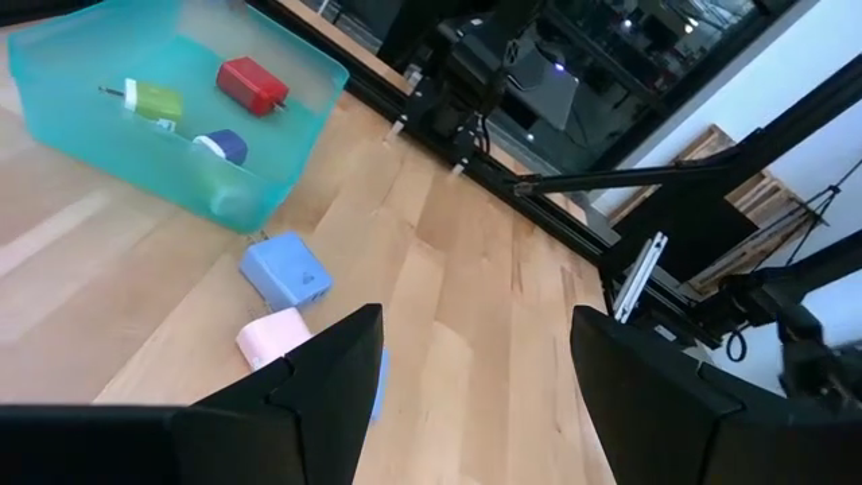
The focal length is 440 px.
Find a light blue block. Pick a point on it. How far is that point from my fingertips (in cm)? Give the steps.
Where the fingertips would meet: at (475, 323), depth ≈ 11.0 cm
Light blue block: at (283, 270), depth ≈ 32.2 cm
Forward = object depth − fingertip depth = 32.2 − 11.0 = 21.2 cm
Right of the fingertips ≈ -12.2 cm
Down from the fingertips ≈ -0.2 cm
Distance = √(forward² + right² + down²) = √(21.2² + (-12.2)² + (-0.2)²) = 24.5 cm
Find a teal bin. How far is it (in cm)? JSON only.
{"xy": [159, 42], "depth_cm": 44.3}
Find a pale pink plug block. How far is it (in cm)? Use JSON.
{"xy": [276, 332], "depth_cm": 29.0}
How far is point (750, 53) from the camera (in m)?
2.903
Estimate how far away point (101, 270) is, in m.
0.274
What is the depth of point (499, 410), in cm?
39.6
